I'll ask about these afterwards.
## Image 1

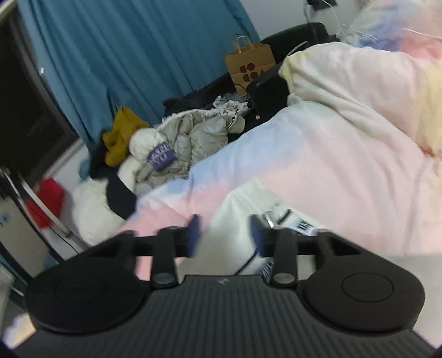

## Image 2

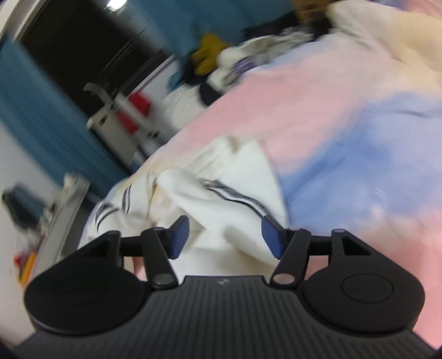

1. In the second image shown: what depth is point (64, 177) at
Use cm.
Approximately 167.9 cm
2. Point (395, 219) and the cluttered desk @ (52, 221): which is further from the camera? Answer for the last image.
The cluttered desk @ (52, 221)
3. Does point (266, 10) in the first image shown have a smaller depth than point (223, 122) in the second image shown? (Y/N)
N
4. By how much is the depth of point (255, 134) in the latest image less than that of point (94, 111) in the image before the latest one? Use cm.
60.4 cm
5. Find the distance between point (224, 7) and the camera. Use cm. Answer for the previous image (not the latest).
Approximately 123.7 cm
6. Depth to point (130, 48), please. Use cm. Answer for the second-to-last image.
Approximately 104.8 cm
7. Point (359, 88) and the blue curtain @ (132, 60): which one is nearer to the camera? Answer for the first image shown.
Point (359, 88)
